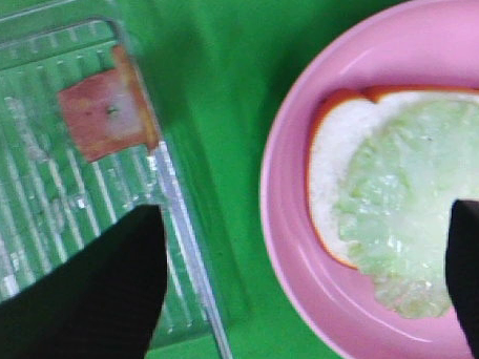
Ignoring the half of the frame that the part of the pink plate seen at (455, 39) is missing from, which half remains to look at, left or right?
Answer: Right.
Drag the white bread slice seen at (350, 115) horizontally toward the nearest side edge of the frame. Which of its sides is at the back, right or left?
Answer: Left.
